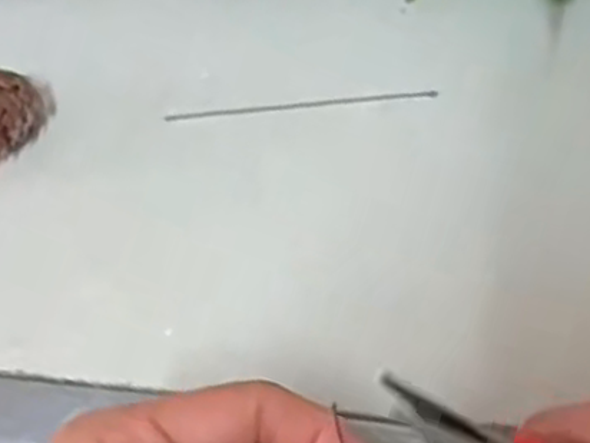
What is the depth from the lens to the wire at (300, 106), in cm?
35.9
